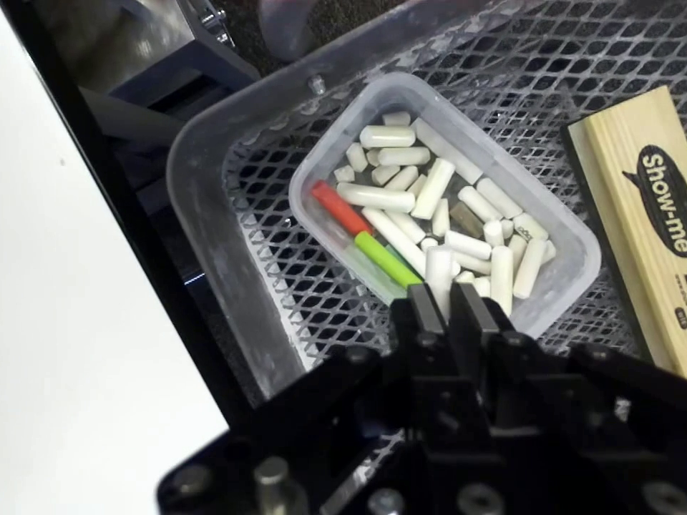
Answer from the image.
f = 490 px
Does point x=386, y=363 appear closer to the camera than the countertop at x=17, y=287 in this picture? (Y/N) Y
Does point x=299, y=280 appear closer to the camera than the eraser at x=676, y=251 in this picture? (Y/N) N
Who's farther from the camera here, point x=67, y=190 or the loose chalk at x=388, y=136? the loose chalk at x=388, y=136
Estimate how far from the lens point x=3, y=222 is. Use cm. 22.4 cm
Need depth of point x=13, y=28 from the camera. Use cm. 21.2 cm
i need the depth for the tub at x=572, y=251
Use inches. 9.7 in
